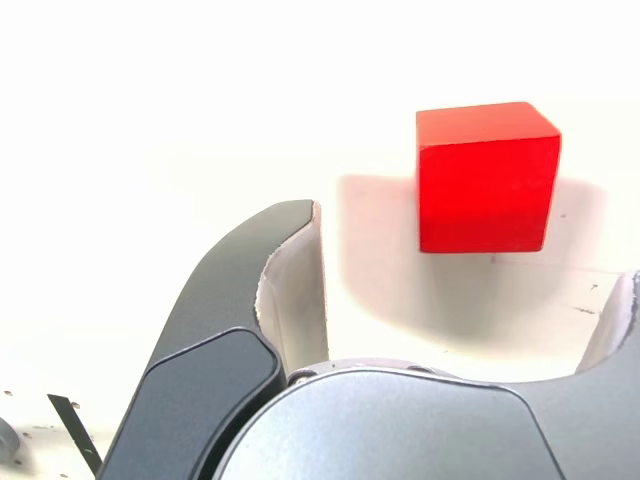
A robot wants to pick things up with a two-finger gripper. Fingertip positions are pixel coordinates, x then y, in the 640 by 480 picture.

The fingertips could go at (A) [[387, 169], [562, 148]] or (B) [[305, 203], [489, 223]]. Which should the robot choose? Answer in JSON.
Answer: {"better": "A", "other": "finger_hits_object"}

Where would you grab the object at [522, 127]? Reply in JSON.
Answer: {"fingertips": [[386, 171], [562, 161]]}

